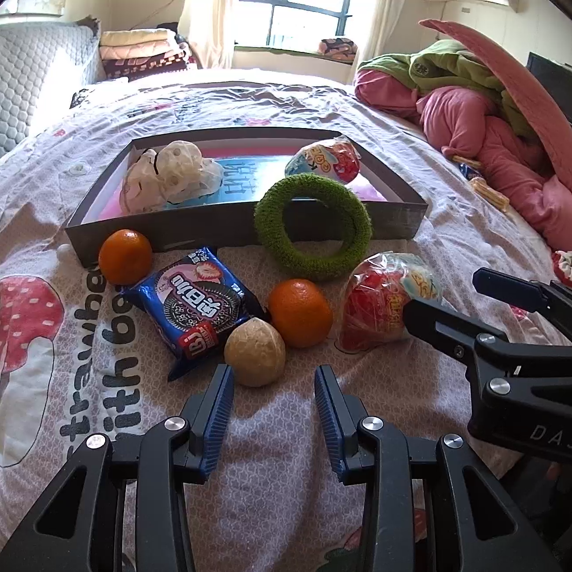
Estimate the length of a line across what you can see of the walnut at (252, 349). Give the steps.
Physical size ≈ 3.3 cm
Edges: (239, 325), (272, 383)
Apparent size = √((272 - 239)² + (383 - 325)²) = 67 px
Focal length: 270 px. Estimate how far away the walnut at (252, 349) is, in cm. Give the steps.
Distance = focal length × physical size / apparent size = 270 × 3.3 / 67 = 13.3 cm
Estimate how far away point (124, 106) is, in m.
0.492
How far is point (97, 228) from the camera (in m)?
0.157
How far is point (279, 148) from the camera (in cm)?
33.7
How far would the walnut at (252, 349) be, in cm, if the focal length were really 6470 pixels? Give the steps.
Distance = focal length × physical size / apparent size = 6470 × 3.3 / 67 = 318.7 cm
